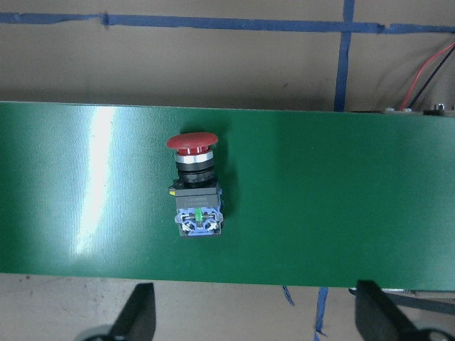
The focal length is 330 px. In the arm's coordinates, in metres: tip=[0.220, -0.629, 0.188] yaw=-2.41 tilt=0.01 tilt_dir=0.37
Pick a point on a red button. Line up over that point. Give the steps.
Red button: at (192, 143)
Spot straight below the gripper: (245, 223)
Offset right in the picture ~ -0.038 m
Offset up in the picture ~ 0.069 m
Picture right, in the arm's axes = (cos(yaw), sin(yaw)) = (cos(-2.41), sin(-2.41)) = (-0.744, -0.668)
Picture up, in the arm's axes = (-sin(yaw), cos(yaw)) = (0.668, -0.744)
Move = offset right * picture right + offset up * picture up = -0.038 * (-0.744, -0.668) + 0.069 * (0.668, -0.744) = (0.074, -0.026) m
Target = tip + move = (0.220, -0.629) + (0.074, -0.026) = (0.294, -0.655) m
Length of the move = sqrt(0.074**2 + (-0.026)**2) = 0.078 m
Lined up before the move (within 0.02 m)? 0.078 >= 0.02, so no
